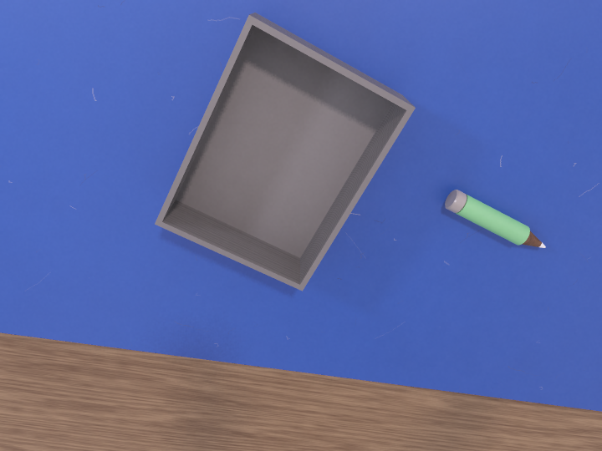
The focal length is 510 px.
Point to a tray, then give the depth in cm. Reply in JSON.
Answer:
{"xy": [282, 154], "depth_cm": 39.5}

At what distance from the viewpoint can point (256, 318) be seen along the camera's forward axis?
1.512ft

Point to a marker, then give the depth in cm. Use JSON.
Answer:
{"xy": [491, 219], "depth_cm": 40.2}

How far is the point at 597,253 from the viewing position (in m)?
0.434

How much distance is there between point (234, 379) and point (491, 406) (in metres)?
0.686

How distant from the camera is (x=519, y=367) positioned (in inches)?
19.07

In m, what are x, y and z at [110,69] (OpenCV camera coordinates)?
(-0.138, -0.113, 0.372)

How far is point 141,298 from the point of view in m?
0.452

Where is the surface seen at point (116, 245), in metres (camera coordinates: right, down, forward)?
(-0.155, 0.017, 0.431)

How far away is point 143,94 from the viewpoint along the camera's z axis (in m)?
0.379

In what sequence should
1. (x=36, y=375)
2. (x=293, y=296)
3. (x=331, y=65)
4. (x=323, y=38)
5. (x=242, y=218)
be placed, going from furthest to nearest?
(x=36, y=375)
(x=293, y=296)
(x=242, y=218)
(x=323, y=38)
(x=331, y=65)

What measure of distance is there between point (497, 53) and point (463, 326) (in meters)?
0.236

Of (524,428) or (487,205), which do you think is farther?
(524,428)

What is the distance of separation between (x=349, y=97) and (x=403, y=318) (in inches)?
8.08

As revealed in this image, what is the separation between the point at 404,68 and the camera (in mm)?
372

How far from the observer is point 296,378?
1326mm

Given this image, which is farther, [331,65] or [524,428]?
[524,428]

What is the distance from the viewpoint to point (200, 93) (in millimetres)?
379

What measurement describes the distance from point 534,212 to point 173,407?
3.915ft
